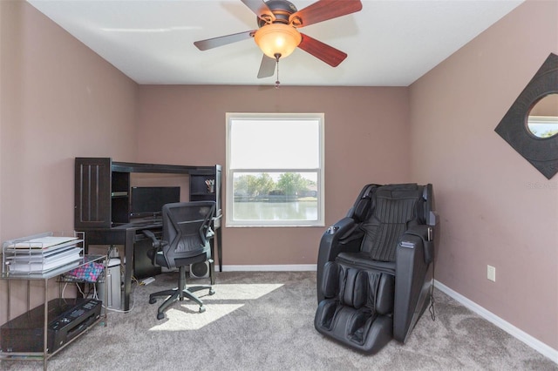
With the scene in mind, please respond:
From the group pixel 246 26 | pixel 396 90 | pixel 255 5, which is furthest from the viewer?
pixel 396 90

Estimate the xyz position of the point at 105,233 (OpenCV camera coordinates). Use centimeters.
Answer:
(-161, 45, 239)

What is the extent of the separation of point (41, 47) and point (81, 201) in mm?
1308

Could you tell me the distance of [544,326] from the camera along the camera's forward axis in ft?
5.99

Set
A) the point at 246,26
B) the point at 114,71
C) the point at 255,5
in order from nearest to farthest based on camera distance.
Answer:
the point at 255,5, the point at 246,26, the point at 114,71

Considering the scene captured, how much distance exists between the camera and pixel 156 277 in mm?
3301

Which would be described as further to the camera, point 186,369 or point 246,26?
point 246,26

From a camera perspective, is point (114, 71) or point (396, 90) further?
point (396, 90)

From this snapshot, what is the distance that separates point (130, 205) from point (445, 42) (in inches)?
143

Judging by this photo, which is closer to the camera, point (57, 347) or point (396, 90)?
point (57, 347)

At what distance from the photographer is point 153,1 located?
1.91 m

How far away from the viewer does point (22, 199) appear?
1.92 m

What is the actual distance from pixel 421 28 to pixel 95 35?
2930 mm

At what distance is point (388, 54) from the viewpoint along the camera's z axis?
105 inches

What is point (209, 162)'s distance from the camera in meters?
3.53

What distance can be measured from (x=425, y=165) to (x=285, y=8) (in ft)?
8.55

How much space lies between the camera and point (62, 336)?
69.6 inches

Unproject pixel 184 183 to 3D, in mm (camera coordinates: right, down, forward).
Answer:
(-1289, -30, 3492)

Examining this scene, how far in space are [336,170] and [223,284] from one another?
2.08 meters

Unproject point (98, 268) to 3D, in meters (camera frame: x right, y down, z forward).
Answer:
(-1.52, 0.70, 2.17)

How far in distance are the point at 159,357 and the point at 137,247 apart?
1681mm

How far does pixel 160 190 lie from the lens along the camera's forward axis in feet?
10.4

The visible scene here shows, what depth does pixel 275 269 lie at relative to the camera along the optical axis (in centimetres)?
351
